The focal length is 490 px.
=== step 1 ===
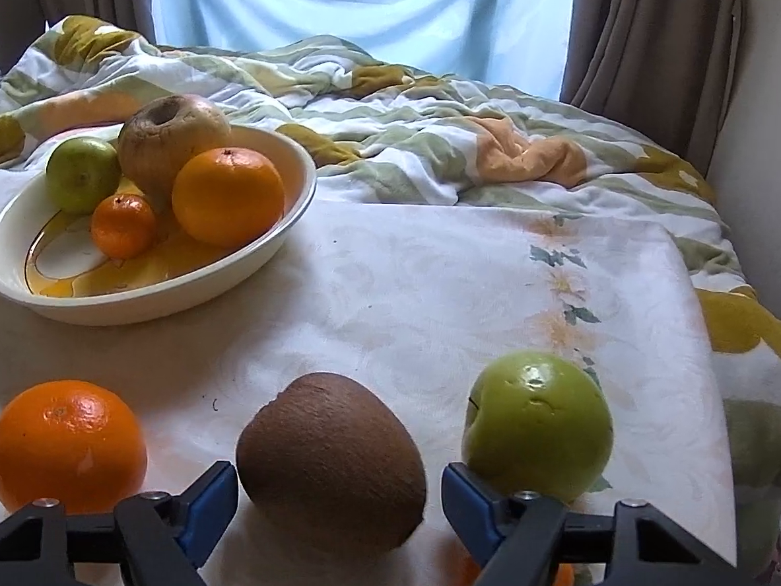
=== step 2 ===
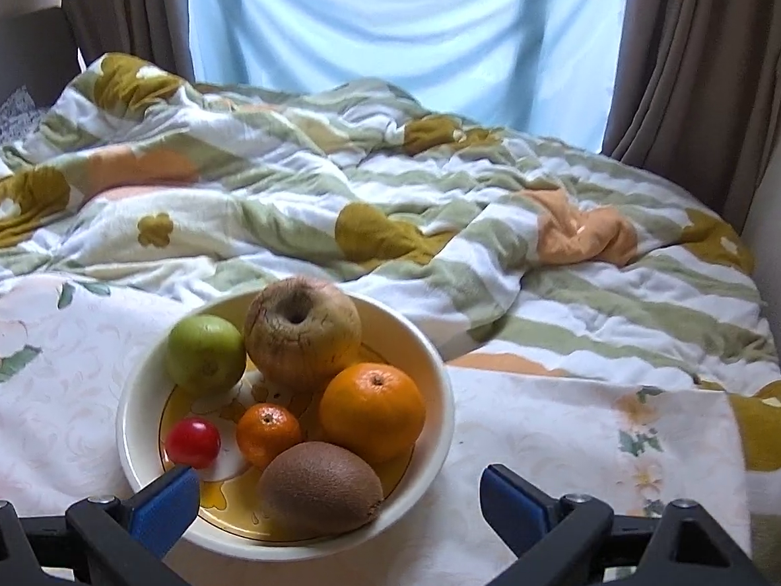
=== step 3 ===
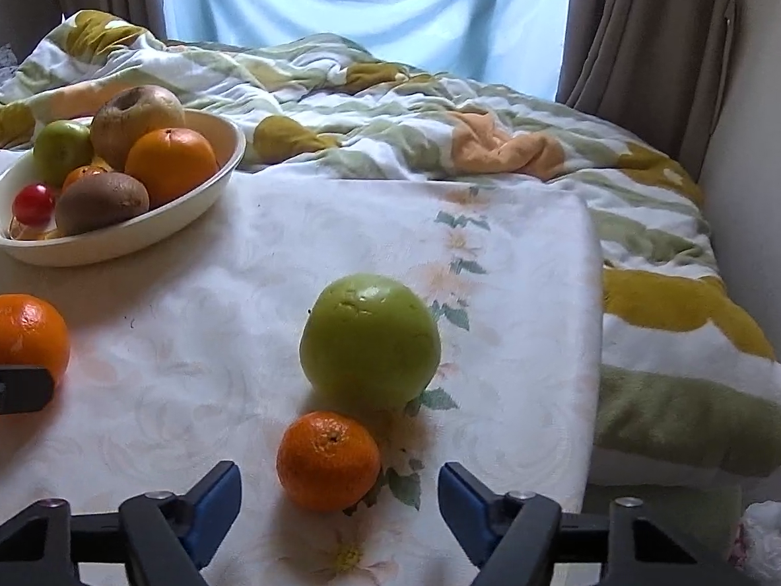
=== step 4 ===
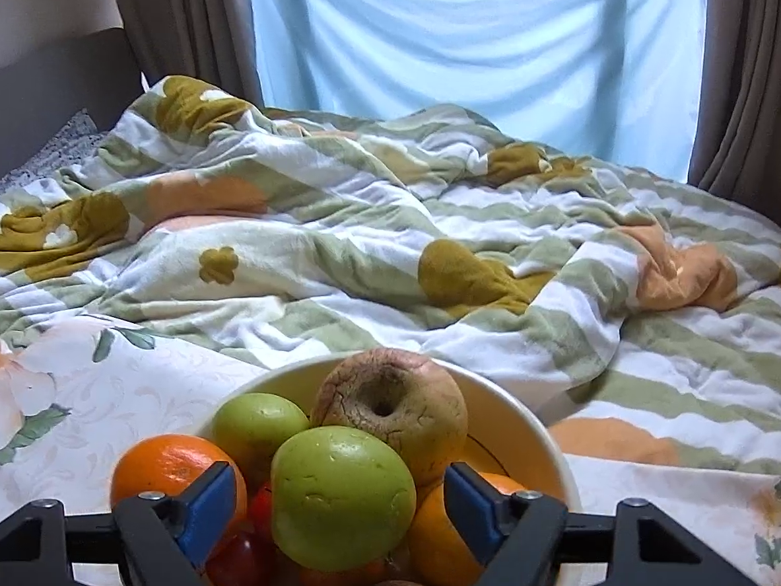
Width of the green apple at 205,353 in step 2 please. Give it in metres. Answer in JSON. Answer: {"answer_m": 0.054}
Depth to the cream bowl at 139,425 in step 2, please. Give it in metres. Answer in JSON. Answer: {"answer_m": 0.280}
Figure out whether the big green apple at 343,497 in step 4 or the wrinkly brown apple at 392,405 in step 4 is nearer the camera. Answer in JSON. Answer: {"answer": "big green apple"}
